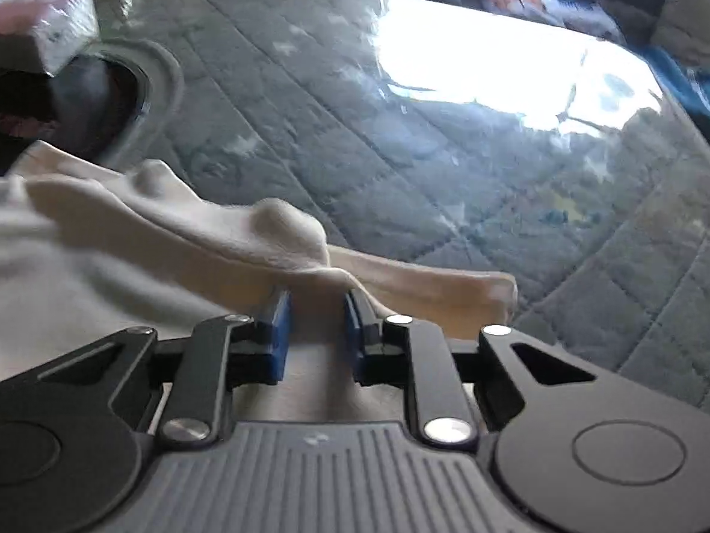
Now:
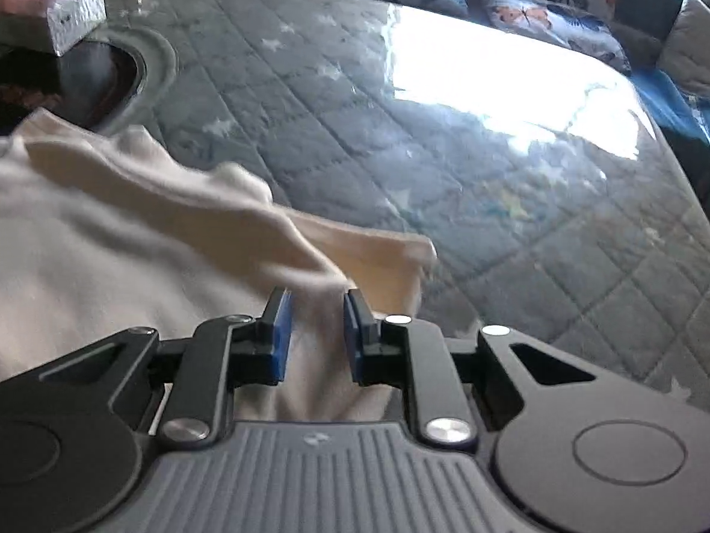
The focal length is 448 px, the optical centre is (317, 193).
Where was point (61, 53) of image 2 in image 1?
[54, 73]
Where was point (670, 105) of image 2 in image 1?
[671, 80]
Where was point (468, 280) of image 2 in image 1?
[539, 297]
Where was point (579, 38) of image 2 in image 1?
[573, 18]
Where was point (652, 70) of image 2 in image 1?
[647, 45]
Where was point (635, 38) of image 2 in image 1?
[629, 15]
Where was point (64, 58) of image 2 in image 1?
[57, 78]
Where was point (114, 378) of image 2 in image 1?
on the gripper
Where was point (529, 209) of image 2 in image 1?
[584, 212]
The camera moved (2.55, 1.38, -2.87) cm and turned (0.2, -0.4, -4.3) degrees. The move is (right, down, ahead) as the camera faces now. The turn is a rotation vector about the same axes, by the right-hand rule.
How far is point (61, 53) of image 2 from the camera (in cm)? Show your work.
Match in image 1: (54, 73)
Lens distortion: too large to triangulate
Estimated depth ≈ 37.6 cm
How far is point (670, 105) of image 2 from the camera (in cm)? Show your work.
Match in image 1: (671, 80)
Lens distortion: too large to triangulate
Estimated depth ≈ 119.3 cm
